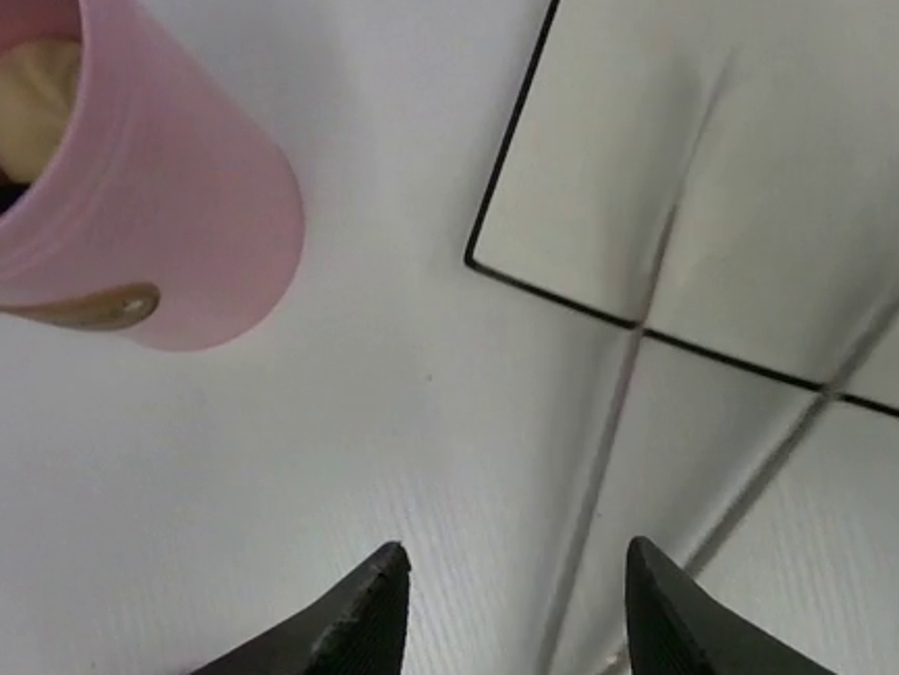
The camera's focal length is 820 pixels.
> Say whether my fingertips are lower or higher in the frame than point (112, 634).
higher
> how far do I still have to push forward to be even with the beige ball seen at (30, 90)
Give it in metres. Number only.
0.185
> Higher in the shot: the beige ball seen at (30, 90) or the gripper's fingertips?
the beige ball seen at (30, 90)
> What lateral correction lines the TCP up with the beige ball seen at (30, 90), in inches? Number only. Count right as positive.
-6.3
